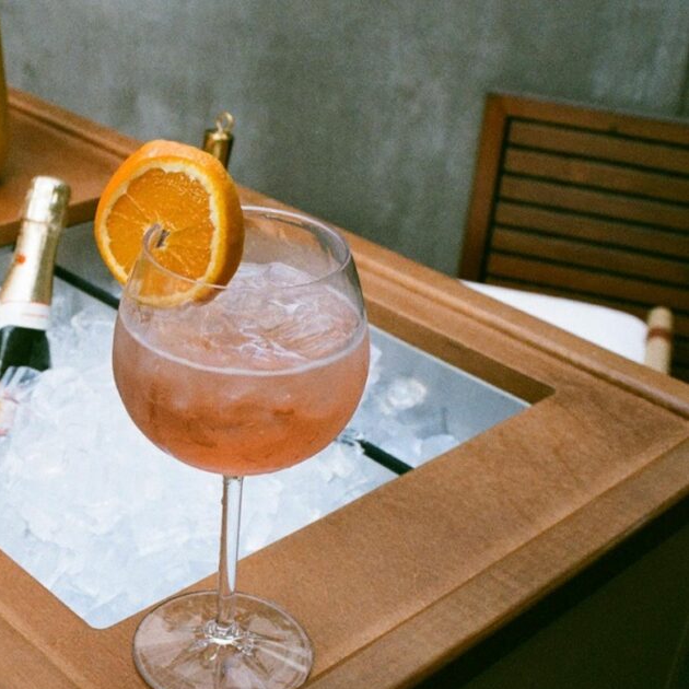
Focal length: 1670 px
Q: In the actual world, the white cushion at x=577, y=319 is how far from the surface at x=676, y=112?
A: 43 centimetres
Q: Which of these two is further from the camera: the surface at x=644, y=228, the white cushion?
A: The surface at x=644, y=228
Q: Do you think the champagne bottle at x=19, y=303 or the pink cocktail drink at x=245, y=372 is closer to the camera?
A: The pink cocktail drink
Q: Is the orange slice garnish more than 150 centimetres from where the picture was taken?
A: No
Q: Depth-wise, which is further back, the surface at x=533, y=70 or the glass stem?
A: The surface at x=533, y=70
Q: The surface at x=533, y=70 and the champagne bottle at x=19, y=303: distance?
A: 94 centimetres
